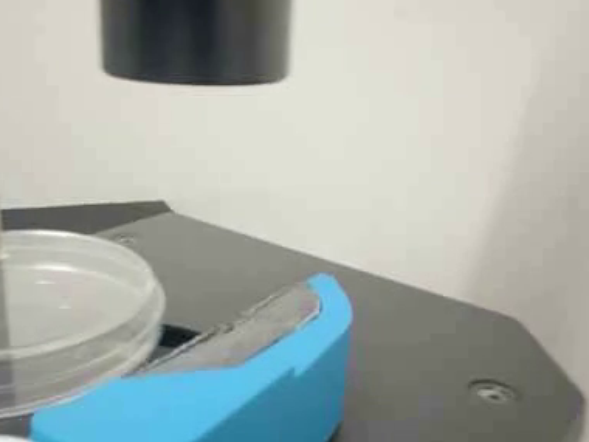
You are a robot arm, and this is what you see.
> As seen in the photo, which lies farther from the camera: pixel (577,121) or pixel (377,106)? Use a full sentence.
Between pixel (577,121) and pixel (377,106), the one lying at greater depth is pixel (377,106).
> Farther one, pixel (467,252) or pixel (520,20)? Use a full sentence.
When pixel (467,252) and pixel (520,20) are compared by camera distance, the farther is pixel (467,252).
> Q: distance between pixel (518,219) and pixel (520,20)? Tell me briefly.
Straight-line distance, pixel (518,219) to pixel (520,20): 8.8 centimetres.
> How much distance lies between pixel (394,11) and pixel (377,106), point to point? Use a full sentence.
The direct distance between pixel (394,11) and pixel (377,106) works out to 4.9 centimetres.
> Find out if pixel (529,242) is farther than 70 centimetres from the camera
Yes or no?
no
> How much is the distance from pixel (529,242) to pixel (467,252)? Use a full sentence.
Pixel (529,242) and pixel (467,252) sit about 3.4 centimetres from each other.
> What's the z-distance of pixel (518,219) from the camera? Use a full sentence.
The distance from the camera to pixel (518,219) comes out to 32.3 centimetres.
